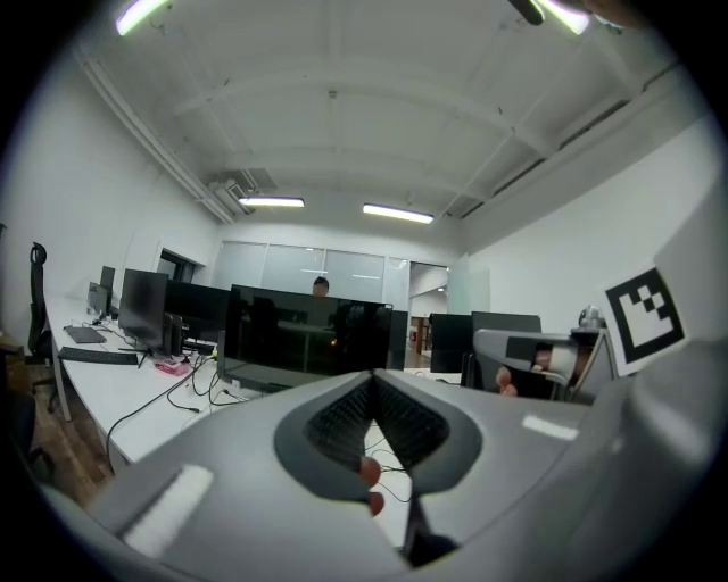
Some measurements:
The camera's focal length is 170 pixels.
How far is the spot at column 248, row 321 from me, looking through this camera in feet? -> 1.8
Quick one: depth of the spot at column 322, row 239 in feet? -> 10.4
Camera-to-spot at column 419, row 158 range in feet? -> 7.3
